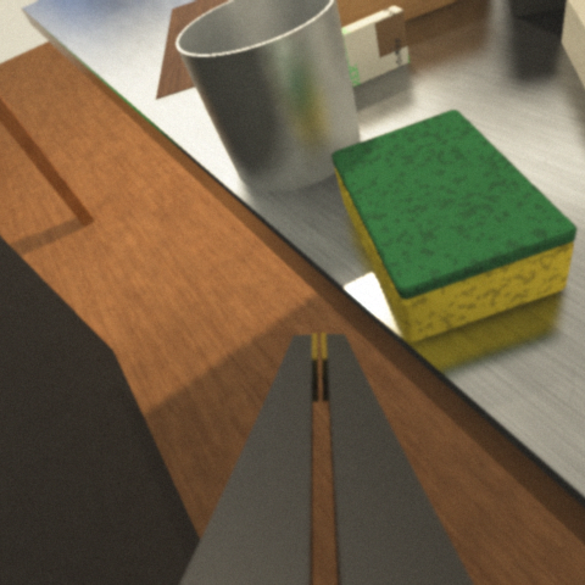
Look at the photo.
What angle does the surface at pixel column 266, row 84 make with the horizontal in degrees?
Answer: 89
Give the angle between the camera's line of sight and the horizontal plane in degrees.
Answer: 45
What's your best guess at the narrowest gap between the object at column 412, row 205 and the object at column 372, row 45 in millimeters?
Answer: 122
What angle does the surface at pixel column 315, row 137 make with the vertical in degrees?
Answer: 2
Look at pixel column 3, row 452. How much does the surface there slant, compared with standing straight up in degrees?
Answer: 0
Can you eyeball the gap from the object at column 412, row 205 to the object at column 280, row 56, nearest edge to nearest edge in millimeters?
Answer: 27
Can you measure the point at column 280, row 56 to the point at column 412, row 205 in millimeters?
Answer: 97
